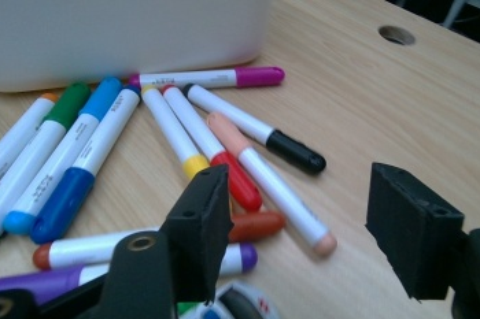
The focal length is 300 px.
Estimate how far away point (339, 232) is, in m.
0.20
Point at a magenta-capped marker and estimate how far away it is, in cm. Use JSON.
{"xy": [257, 75], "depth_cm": 27.2}
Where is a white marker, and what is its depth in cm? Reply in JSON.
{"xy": [21, 217], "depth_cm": 16.2}
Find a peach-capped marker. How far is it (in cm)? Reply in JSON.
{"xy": [313, 230], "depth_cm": 18.1}
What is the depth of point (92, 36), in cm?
21.3
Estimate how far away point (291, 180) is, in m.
0.22
